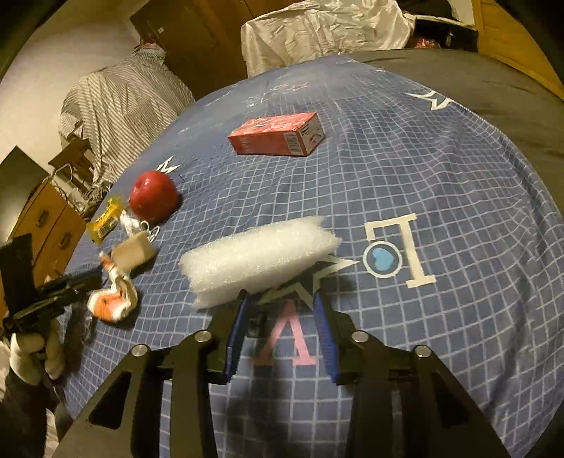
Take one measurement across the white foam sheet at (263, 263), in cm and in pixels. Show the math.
Real span ≈ 3.4 cm
Opposite edges: (252, 228), (271, 288)
Span in the image = √((271 − 252)² + (288 − 228)²) = 63 px
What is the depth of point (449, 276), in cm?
9.6
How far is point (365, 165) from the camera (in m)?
0.18
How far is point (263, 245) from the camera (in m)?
0.11
